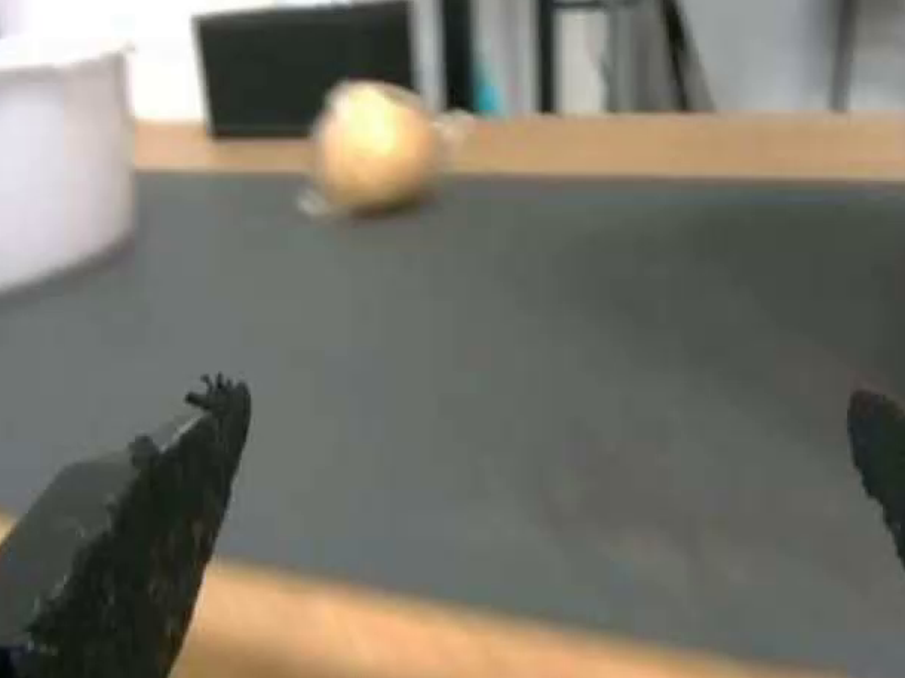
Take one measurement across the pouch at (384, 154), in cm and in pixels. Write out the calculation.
Actual span ≈ 9.3 cm
Opposite edges: (311, 142), (444, 164)
Apparent span = √((444 - 311)² + (164 - 142)²) = 135 px
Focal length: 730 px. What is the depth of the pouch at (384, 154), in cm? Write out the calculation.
Depth = focal length × actual span / apparent span = 730 × 9.3 / 135 = 50.3 cm
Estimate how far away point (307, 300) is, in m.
0.383
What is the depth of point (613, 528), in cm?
22.3
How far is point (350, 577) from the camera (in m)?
0.215
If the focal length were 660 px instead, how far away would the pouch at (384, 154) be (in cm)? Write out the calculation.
Depth = focal length × actual span / apparent span = 660 × 9.3 / 135 = 45.5 cm
